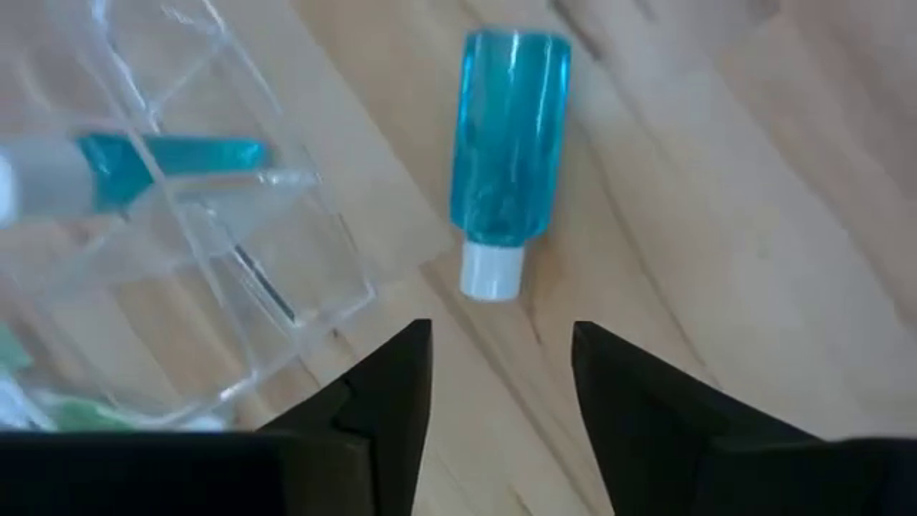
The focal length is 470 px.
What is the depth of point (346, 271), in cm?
20.2
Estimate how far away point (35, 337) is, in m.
0.260
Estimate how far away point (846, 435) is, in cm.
16.3
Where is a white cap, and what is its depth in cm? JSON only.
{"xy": [492, 264], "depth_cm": 16.3}
